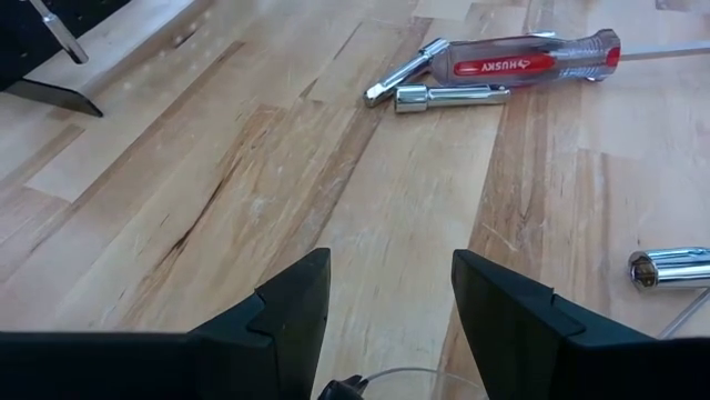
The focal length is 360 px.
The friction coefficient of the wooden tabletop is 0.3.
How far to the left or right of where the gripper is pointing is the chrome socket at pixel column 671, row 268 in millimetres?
right by 115 mm
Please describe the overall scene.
The photo shows a wooden work surface viewed from above a pair of black gripper fingers. Several shiny metal socket-like pieces and a hand tool with a clear and red handle rest on the right side and toward the top. A dark object with a metal rod is partly visible in the upper left corner.
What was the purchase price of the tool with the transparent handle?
The purchase price of that tool cannot be determined from the photo.
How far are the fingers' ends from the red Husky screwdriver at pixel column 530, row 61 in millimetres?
approx. 175 mm
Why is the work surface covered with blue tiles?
The work surface is not covered with blue tiles; it is made of light brown wood planks.
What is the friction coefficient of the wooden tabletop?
It is 0.3.
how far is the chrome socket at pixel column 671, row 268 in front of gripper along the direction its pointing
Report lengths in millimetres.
approx. 28 mm
